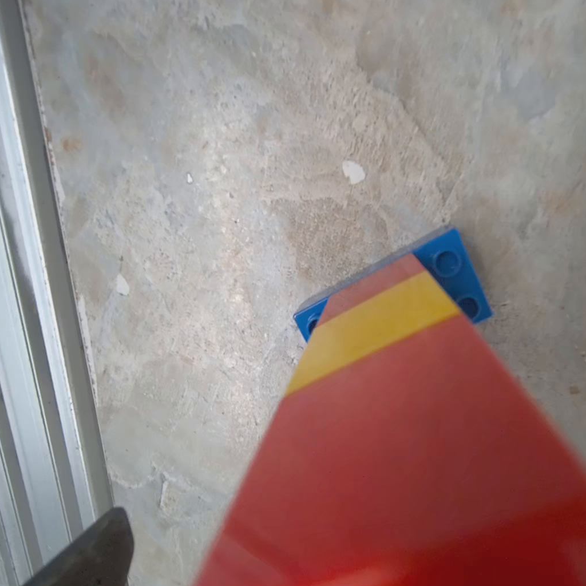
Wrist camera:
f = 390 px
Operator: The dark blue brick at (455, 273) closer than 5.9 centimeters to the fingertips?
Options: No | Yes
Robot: No
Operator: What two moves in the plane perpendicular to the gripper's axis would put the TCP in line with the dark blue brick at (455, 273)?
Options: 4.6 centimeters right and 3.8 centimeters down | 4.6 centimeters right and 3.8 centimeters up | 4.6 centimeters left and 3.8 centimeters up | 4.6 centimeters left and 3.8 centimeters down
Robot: 4.6 centimeters right and 3.8 centimeters up
